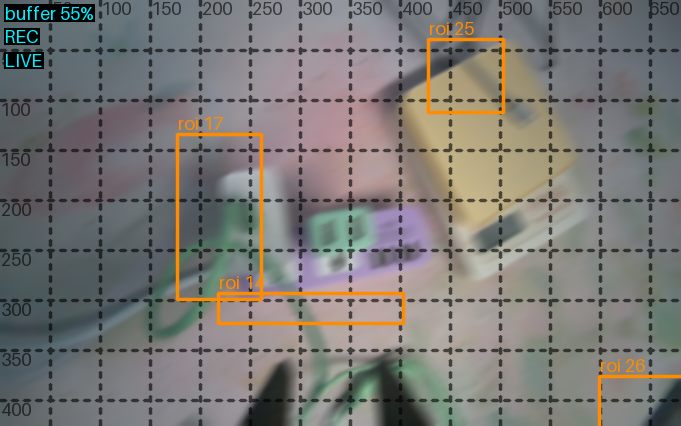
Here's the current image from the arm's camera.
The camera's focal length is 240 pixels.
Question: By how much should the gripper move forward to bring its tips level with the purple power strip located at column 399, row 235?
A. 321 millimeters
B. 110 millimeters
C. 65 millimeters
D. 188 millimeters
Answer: B. 110 millimeters

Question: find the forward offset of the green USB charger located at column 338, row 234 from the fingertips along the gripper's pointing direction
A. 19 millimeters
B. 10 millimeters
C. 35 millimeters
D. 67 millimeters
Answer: D. 67 millimeters

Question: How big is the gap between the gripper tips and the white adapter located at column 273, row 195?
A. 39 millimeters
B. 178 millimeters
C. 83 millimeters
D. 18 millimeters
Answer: C. 83 millimeters

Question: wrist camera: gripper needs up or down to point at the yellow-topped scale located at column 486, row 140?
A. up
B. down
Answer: A. up

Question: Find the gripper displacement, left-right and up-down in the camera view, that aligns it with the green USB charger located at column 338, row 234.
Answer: 4 millimeters right, 18 millimeters up

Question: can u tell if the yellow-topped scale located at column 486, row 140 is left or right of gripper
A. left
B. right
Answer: B. right

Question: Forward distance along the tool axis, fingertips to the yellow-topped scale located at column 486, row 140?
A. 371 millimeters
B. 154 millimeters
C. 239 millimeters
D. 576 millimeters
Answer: B. 154 millimeters

